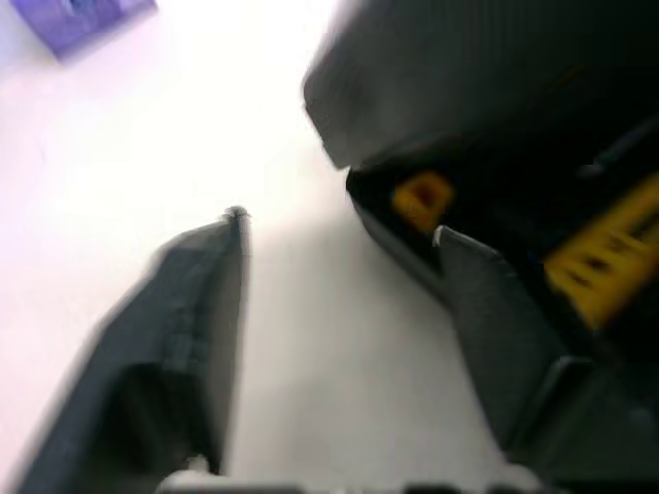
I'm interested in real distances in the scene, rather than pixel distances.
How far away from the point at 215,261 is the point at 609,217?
10.3cm

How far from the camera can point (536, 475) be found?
66 millimetres

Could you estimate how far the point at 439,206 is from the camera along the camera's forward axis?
0.120 m

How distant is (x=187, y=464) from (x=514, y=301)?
6.1cm

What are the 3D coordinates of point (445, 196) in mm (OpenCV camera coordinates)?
(34, -15, 121)

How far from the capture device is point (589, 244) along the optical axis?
10.4 centimetres

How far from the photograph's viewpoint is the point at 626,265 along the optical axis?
9.8 centimetres

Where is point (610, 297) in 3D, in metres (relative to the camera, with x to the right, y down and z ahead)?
(0.066, 0.012, 0.093)

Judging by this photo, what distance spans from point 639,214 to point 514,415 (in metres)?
0.074

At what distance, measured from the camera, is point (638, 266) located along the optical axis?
9.7cm

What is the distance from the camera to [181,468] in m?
0.067

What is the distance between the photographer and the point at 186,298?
6.1 centimetres

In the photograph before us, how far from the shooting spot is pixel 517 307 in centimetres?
6.5

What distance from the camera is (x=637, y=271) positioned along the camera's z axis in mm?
97

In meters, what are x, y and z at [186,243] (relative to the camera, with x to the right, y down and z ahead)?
(-0.027, 0.000, 0.075)
